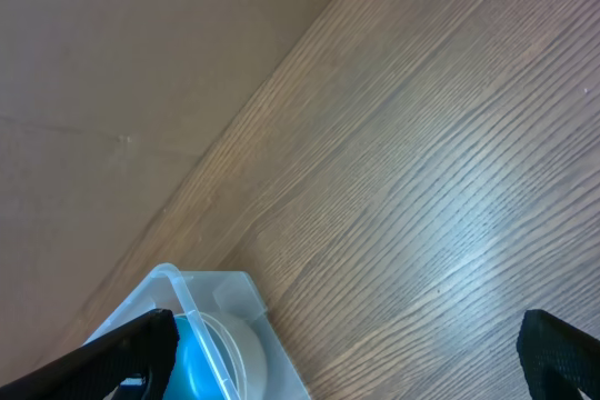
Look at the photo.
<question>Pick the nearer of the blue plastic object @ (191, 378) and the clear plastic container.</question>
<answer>The clear plastic container.</answer>
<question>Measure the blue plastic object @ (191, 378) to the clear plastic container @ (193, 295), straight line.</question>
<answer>Approximately 16.6 cm.</answer>
